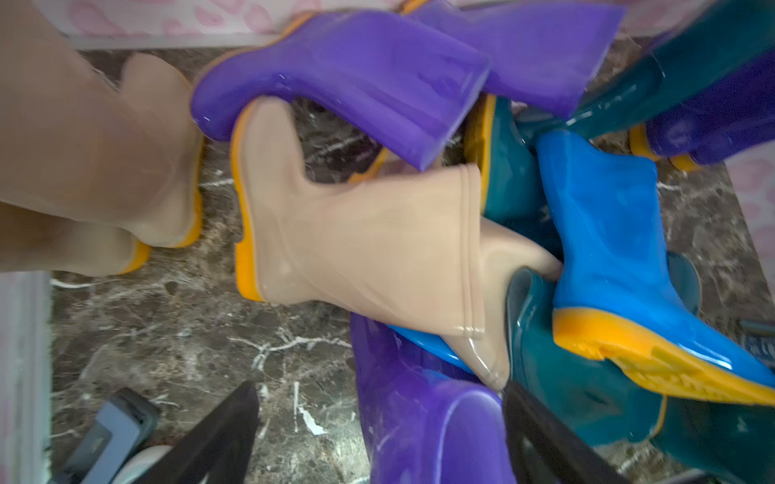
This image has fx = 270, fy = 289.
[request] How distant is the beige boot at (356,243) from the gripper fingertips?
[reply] 19.3 cm
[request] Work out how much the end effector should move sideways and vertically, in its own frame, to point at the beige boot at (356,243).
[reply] left by 2.3 cm, down by 4.0 cm
